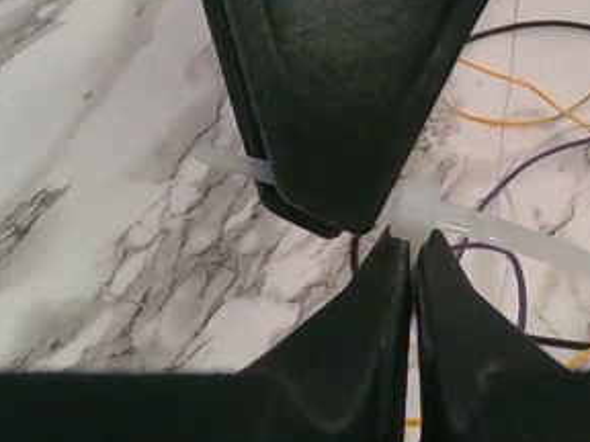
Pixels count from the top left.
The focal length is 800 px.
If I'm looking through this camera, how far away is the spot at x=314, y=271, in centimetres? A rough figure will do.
It's about 30 cm away.
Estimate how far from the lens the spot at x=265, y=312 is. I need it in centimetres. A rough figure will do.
The spot at x=265, y=312 sits about 30 cm away.
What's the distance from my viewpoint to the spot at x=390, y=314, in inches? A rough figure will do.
Maybe 4 in.
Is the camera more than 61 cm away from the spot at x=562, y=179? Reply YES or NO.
NO.
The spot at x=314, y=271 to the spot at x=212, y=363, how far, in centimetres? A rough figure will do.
It's about 5 cm.
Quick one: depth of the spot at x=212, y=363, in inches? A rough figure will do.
About 11 in from the camera.
